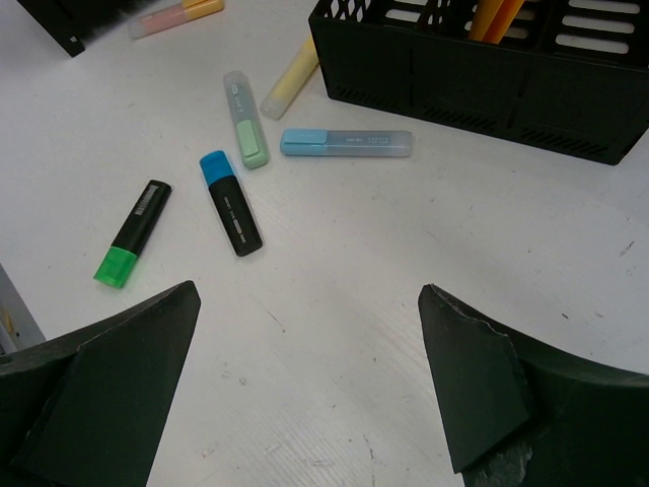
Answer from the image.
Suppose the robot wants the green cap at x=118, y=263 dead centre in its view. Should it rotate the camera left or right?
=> left
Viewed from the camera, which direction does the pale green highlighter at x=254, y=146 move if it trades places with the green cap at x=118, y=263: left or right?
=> left
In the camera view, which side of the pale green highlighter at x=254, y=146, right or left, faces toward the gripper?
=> right
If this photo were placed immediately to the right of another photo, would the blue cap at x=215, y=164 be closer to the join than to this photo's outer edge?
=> yes
